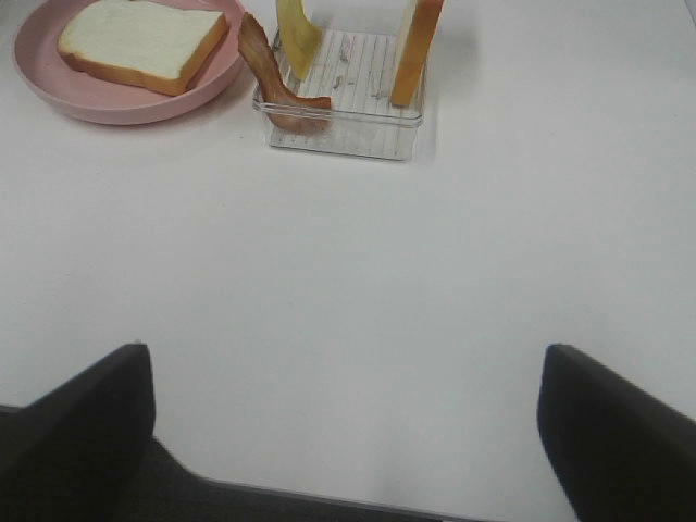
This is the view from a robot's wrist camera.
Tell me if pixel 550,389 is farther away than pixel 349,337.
No.

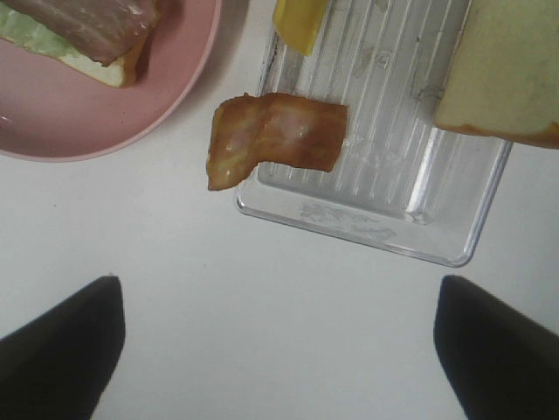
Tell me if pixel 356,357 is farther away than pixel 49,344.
Yes.

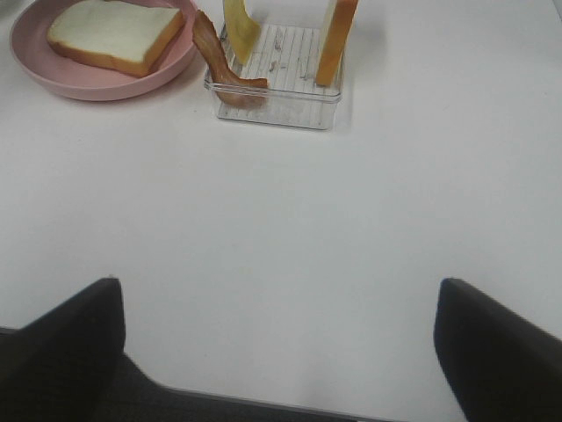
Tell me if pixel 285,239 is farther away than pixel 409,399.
Yes.

